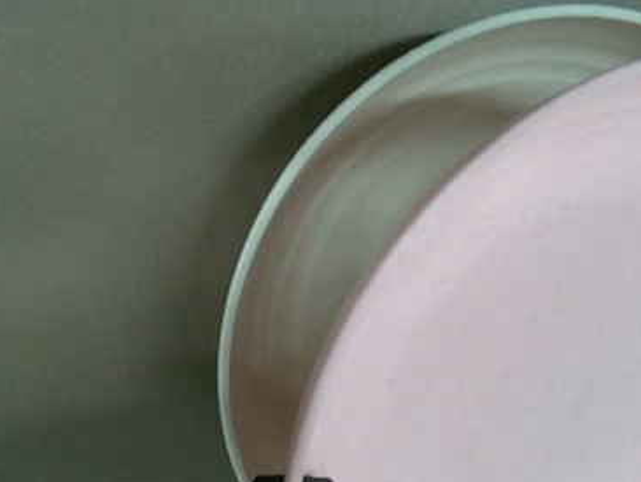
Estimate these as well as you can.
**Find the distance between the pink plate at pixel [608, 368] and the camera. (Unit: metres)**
0.183 metres.

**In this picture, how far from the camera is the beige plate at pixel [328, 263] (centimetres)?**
19.1 centimetres.

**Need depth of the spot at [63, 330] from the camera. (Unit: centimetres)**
18.9 centimetres.

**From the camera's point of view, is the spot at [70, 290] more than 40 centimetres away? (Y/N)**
N.

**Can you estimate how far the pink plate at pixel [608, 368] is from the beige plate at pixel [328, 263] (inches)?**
3.3 inches.

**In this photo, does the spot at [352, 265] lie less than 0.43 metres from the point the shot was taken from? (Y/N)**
Y.

